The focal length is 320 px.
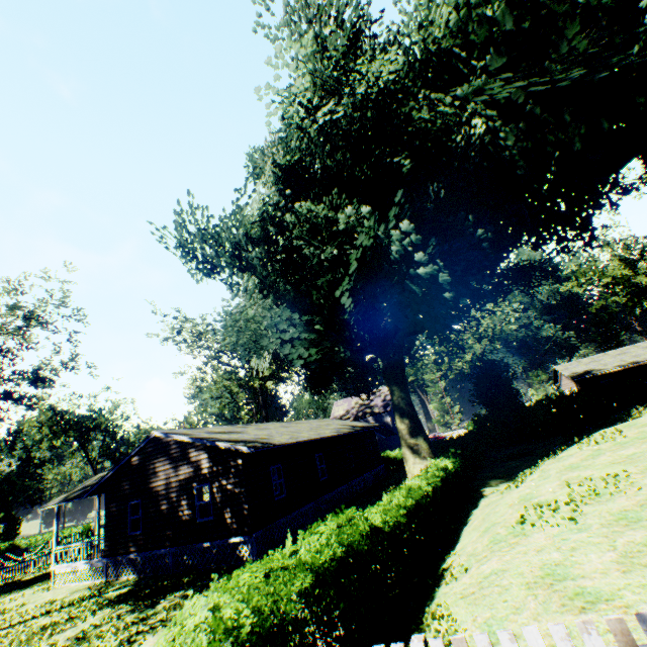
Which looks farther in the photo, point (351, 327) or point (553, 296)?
point (553, 296)

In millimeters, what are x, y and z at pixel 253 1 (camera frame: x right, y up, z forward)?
(-3309, 15163, 15234)

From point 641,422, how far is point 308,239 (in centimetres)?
1372

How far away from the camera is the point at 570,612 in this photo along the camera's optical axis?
4.48 meters

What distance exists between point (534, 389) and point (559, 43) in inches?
3153

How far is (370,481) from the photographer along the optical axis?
27.5 metres

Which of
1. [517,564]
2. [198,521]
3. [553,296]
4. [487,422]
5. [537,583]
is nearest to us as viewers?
[537,583]

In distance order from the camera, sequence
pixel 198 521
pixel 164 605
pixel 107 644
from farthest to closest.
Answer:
pixel 198 521
pixel 164 605
pixel 107 644

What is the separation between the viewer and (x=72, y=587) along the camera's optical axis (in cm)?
1775

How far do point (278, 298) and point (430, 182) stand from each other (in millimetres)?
10500

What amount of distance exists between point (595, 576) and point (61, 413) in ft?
198

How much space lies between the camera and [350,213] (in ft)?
41.5

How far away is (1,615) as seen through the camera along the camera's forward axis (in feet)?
51.8

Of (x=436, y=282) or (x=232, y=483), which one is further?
(x=436, y=282)

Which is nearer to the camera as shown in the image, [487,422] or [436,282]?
[436,282]

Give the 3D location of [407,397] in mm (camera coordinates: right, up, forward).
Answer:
(5516, -4856, 21141)

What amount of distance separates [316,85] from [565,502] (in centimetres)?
1648

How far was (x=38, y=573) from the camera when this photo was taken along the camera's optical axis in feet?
83.3

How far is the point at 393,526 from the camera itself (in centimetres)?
868

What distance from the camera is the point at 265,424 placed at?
987 inches

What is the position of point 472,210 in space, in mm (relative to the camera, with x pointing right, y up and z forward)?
(9046, 6838, 19625)

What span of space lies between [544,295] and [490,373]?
174 feet

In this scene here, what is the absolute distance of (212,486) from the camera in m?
15.6
